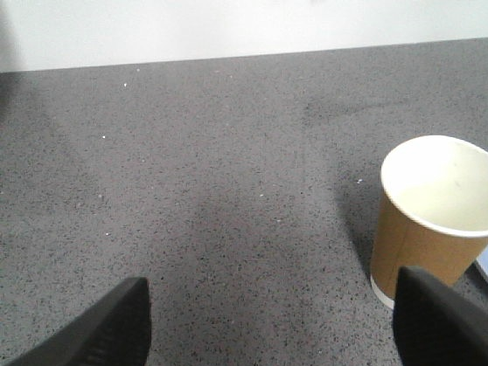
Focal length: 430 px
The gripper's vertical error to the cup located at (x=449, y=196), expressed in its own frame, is 5.3cm down.
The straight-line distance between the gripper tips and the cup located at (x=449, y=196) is 24.9cm.
